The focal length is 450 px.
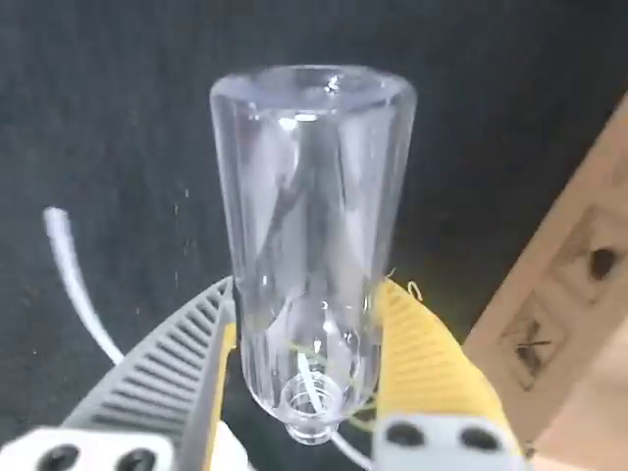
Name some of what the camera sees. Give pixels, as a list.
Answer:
- clear uncapped bottle (309, 246)

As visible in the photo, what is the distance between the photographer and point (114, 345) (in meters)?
0.168

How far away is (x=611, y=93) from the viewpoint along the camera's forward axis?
0.141 meters

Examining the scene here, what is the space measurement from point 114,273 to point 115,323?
2.1cm

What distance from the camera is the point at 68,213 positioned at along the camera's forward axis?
14.8 cm

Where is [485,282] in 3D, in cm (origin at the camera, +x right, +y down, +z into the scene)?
(6.7, 1.9, 16.4)

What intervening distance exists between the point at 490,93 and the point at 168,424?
129 millimetres

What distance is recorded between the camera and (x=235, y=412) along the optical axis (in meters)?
0.181

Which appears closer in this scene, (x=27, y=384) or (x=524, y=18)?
(x=524, y=18)

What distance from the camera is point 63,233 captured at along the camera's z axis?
151mm

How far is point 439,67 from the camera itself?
0.445ft

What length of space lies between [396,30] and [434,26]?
0.011m

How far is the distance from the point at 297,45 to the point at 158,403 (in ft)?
0.341

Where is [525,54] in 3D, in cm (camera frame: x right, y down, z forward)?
(6.8, -5.3, 13.5)

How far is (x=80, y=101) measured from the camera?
0.444 feet

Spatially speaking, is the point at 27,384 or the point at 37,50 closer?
the point at 37,50

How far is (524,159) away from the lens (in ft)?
0.484
